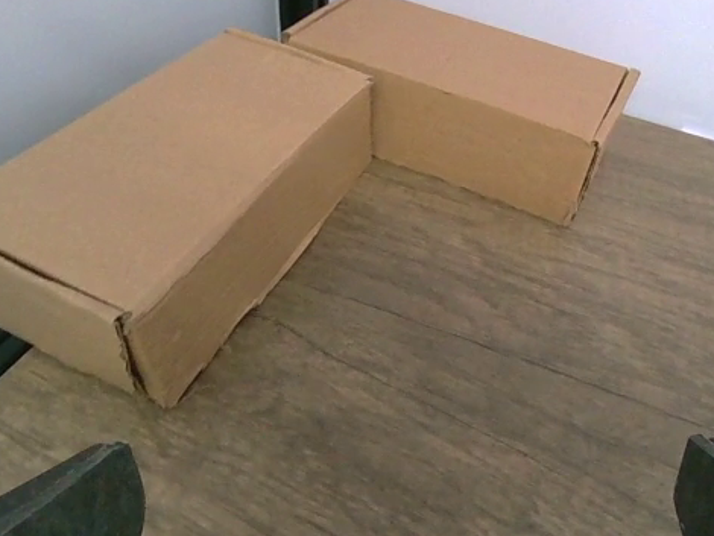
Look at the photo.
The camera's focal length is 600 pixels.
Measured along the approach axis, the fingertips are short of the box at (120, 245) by 4.7 inches.
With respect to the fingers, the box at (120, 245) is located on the left.
